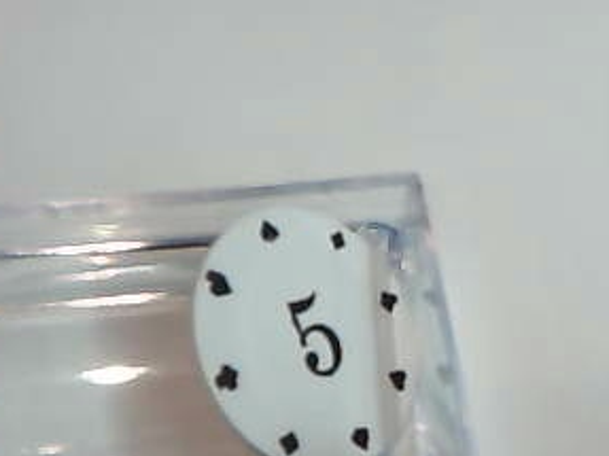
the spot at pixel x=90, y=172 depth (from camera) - 0.171 metres
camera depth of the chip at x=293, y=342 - 0.143 metres
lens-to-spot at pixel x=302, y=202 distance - 0.169 metres
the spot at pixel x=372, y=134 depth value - 0.177 metres
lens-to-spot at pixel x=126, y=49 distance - 0.185 metres
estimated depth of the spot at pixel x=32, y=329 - 0.157 metres
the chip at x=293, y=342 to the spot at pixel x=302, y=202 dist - 0.033 metres
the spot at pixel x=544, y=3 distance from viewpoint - 0.193 metres
